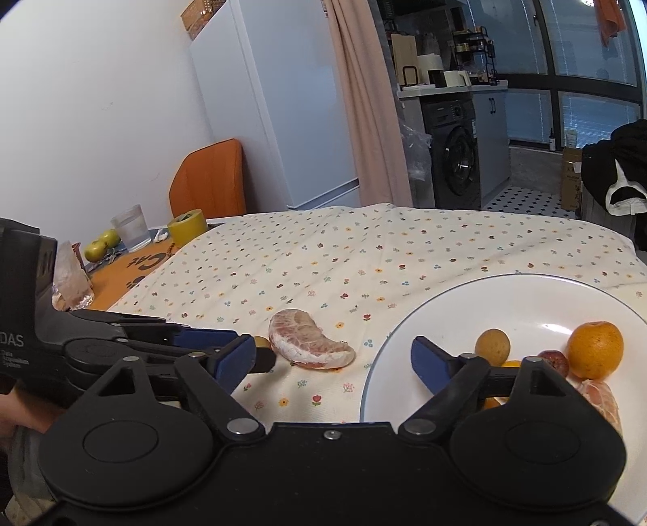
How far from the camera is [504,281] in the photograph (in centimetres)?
20.1

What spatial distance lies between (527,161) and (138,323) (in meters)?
2.73

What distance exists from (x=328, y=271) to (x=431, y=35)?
2.65m

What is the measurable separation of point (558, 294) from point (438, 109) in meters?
1.55

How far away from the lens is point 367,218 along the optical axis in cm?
44.5

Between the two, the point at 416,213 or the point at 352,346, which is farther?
the point at 416,213

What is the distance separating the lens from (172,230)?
53.2cm

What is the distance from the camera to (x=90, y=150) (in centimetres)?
91.4

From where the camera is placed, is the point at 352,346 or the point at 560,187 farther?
the point at 560,187

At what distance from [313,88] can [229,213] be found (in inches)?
22.17

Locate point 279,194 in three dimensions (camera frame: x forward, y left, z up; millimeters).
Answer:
(1063, 193, 268)

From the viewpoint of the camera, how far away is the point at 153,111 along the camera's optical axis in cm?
105.2

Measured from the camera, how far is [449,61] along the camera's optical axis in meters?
2.01

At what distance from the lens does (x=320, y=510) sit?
0.04m

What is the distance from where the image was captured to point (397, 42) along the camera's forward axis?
121.5 cm

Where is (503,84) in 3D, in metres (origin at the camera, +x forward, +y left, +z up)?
(1.853, -1.406, 1.508)

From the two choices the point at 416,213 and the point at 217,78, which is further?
the point at 217,78

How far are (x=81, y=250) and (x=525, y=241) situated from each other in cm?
148.4

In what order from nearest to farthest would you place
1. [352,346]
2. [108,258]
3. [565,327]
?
[565,327] → [352,346] → [108,258]

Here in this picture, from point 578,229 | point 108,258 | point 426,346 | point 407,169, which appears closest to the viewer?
point 426,346

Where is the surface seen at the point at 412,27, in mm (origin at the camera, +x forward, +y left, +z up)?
(1788, -639, 1923)

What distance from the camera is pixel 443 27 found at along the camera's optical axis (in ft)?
6.07

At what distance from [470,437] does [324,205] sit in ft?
3.66
